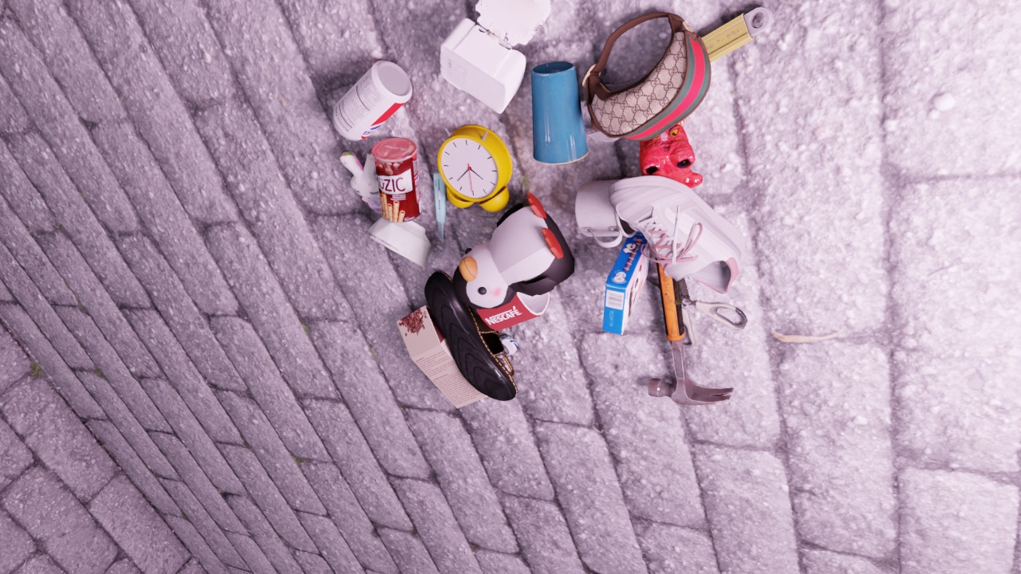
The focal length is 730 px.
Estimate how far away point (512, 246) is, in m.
1.06
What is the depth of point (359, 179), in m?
1.23
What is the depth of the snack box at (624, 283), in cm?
105.7
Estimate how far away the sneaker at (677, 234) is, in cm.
97.1
